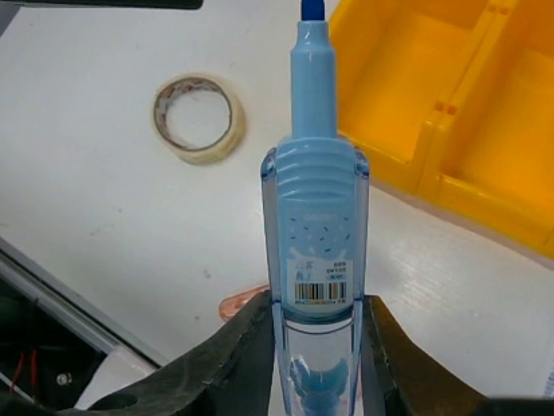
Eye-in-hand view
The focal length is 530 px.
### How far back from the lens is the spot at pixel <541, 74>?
43.7 centimetres

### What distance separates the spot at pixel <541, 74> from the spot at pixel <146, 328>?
41.6 centimetres

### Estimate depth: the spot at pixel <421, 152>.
39.0 centimetres

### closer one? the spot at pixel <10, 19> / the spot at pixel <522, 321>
The spot at pixel <522, 321>

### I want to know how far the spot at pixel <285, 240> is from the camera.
13.0 centimetres

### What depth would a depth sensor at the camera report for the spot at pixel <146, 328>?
49.0 centimetres

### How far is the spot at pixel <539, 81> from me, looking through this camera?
43.6 centimetres

